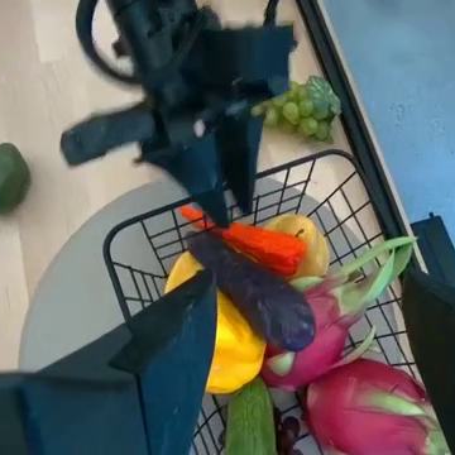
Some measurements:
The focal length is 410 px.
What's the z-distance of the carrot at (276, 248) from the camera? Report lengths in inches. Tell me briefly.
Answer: The depth is 13.8 inches.
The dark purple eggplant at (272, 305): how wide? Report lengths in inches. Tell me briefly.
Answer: I'd estimate 1.5 inches.
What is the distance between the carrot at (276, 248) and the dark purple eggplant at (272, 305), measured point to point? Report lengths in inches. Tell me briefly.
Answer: roughly 2.7 inches
